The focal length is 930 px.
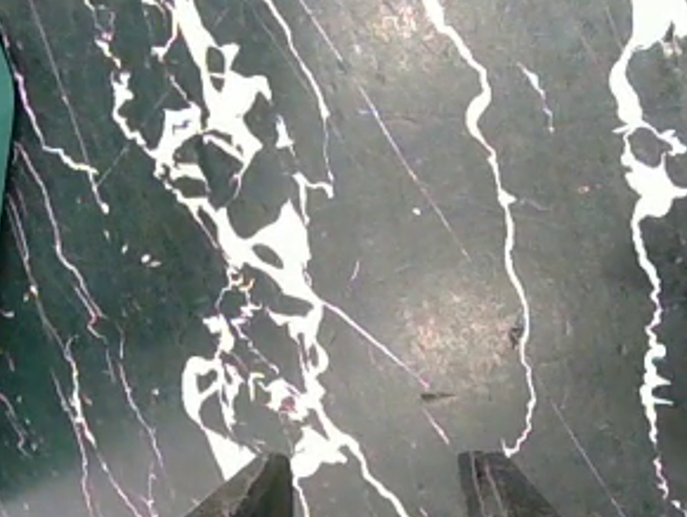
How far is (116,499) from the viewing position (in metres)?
0.29

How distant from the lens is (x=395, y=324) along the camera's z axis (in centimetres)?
20.0

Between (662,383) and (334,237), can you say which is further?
(334,237)

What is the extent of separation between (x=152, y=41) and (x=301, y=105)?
0.04 metres

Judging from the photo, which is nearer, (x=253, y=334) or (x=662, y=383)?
(x=662, y=383)

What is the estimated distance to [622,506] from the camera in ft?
0.58

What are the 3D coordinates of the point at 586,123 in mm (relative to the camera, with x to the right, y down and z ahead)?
(42, -23, 162)

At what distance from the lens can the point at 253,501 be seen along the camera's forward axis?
114mm

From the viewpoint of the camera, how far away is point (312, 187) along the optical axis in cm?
20.4

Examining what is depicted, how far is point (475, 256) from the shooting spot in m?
0.18

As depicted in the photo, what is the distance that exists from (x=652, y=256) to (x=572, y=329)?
22 mm

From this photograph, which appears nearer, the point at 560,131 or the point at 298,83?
the point at 560,131

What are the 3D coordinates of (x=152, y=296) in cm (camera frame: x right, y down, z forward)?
(-5.0, 1.0, 24.8)

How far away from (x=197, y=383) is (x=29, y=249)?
6.9cm

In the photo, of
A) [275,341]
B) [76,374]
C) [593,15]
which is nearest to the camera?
[593,15]

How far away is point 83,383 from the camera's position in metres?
0.28

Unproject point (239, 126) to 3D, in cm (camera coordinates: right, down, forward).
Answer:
(-2.3, -2.9, 21.3)

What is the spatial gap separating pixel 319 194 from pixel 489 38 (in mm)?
53

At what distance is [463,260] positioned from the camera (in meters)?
0.18

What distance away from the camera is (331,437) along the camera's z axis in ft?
0.73

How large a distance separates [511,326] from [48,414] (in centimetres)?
17.3

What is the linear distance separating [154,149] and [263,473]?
0.12m

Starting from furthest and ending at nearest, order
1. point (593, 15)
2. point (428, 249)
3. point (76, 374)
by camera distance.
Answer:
point (76, 374), point (428, 249), point (593, 15)
